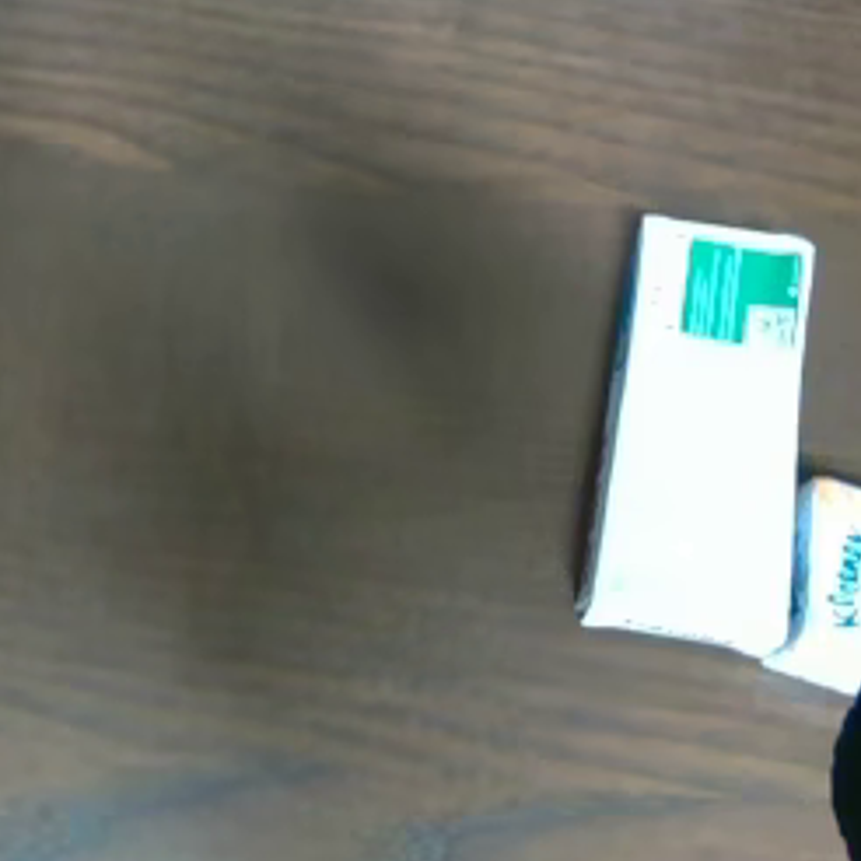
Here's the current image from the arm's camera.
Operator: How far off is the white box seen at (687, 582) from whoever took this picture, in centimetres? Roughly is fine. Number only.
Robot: 30
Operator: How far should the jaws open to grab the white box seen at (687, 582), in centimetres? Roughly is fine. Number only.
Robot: 5
